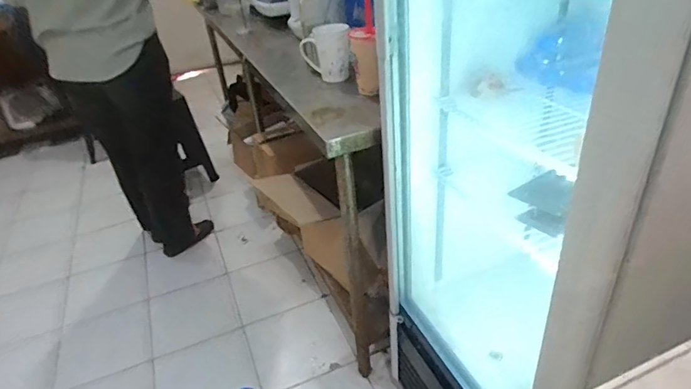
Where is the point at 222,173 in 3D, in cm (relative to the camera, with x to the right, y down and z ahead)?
(-69.7, -11.9, 262.6)

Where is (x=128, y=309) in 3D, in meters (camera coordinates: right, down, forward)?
(-0.816, 0.432, 1.744)

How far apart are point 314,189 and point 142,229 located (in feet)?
3.626

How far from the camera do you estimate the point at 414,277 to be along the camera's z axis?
110.8 cm

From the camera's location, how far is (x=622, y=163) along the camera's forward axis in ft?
1.492

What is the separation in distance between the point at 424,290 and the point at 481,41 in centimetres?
57.6

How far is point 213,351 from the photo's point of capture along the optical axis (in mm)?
1589

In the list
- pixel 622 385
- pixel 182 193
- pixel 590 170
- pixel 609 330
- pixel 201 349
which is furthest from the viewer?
pixel 182 193

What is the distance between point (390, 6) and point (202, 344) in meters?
1.315

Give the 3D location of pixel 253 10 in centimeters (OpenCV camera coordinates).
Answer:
(-35.3, -70.1, 177.4)

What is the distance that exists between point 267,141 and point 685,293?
4.664 feet

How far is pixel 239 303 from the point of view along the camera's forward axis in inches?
68.46

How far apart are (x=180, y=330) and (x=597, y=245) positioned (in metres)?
1.503

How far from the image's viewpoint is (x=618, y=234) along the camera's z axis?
0.495 m

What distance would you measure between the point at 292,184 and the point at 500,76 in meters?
0.669

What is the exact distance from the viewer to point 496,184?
3.367ft

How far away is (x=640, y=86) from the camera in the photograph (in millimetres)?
413

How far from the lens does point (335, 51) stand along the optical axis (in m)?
1.162

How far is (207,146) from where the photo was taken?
2.524 m

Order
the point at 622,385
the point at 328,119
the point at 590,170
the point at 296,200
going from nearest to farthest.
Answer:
1. the point at 622,385
2. the point at 590,170
3. the point at 328,119
4. the point at 296,200

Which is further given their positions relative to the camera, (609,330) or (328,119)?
(328,119)

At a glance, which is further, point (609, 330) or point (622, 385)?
point (609, 330)

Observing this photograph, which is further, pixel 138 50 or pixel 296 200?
pixel 138 50
